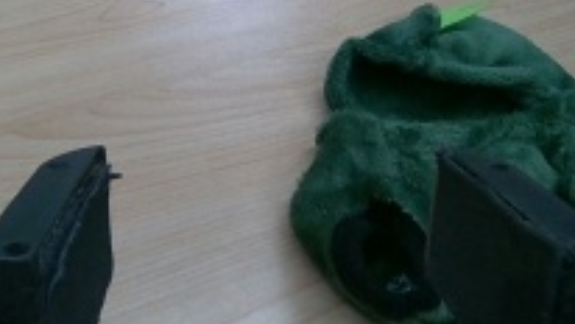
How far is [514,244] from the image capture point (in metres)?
0.081

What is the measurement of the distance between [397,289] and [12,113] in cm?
15.8

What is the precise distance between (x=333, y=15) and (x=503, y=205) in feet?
0.764

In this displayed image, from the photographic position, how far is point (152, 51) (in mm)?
263

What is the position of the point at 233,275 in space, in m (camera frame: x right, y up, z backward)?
(-0.019, -0.039, -0.209)

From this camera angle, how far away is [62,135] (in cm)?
22.7

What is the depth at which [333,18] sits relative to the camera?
303 mm

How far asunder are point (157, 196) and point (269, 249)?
4.5 centimetres

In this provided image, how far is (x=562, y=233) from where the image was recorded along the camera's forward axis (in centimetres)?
7.7

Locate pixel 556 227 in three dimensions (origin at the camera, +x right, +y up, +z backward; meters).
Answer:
(0.032, -0.008, -0.078)

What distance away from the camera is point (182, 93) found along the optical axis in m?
0.253

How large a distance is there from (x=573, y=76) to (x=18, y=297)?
0.926ft

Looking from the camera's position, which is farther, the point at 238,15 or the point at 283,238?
the point at 238,15

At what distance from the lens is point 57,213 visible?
76 mm

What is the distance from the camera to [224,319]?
0.199 metres

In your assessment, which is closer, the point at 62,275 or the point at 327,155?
the point at 62,275
